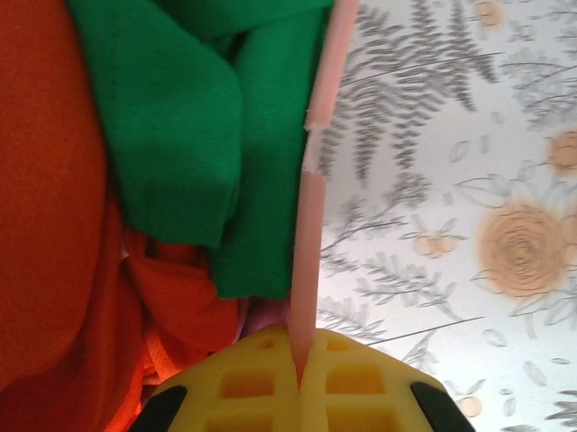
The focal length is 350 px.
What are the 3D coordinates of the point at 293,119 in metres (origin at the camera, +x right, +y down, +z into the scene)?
(0.000, -0.023, 0.084)

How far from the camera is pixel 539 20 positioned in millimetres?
179

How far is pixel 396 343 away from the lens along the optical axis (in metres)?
0.164

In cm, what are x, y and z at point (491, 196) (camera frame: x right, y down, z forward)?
(9.8, -1.0, 17.0)

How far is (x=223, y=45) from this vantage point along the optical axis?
82mm

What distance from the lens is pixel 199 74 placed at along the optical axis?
2.72 inches

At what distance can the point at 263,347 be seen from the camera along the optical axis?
0.080 meters

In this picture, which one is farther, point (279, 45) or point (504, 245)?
point (504, 245)

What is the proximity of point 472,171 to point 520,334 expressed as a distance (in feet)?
0.265

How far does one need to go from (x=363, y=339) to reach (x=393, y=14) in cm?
16.2

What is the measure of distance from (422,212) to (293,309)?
11.0 cm

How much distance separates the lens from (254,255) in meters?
0.085

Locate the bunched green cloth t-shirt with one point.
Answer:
(180, 117)

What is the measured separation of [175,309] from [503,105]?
17.9cm

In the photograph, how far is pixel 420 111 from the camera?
174 mm

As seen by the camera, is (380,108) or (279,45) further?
(380,108)

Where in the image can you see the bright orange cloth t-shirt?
(45, 179)

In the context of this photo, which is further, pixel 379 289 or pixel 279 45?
pixel 379 289

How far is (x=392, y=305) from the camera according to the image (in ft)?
0.542
